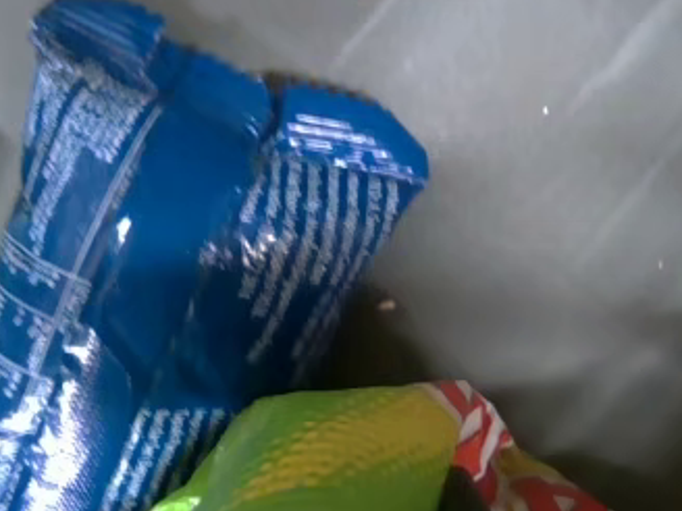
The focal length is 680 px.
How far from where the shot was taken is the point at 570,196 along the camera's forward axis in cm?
11.9

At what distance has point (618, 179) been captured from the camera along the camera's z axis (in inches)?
4.65

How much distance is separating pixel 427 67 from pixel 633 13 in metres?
0.036

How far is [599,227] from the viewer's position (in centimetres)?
12.0

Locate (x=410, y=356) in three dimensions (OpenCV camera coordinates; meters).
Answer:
(0.013, 0.019, 0.126)

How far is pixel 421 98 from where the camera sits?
0.378ft

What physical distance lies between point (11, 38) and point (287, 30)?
0.150 ft

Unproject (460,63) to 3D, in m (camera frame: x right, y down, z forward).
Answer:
(0.020, -0.033, 0.114)

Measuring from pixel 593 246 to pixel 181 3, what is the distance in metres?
0.083

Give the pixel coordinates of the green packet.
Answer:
(312, 462)

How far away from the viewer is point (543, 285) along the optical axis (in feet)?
0.403

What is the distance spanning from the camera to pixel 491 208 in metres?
0.120

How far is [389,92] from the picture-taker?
0.115m

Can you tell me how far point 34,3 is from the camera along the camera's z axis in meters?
0.113

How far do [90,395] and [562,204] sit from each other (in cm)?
8.4
